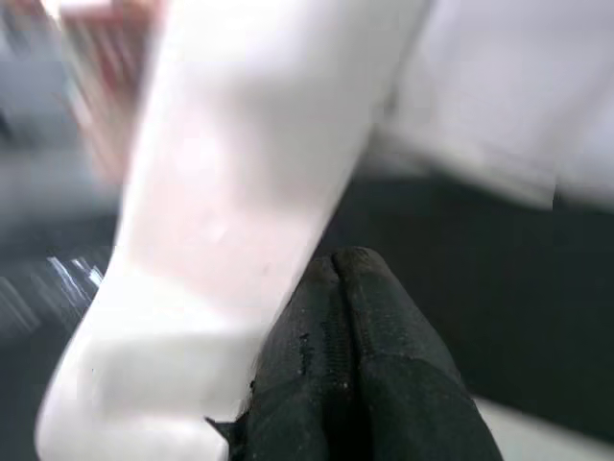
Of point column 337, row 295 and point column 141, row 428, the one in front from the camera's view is point column 337, row 295.
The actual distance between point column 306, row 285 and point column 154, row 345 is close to 0.04 m.
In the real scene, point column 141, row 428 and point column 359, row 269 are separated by 0.07 m, point to point.
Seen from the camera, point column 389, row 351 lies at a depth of 0.06 m.
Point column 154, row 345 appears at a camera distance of 0.09 m.
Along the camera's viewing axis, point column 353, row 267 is 0.08 m out.
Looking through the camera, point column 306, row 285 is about 0.08 m away.
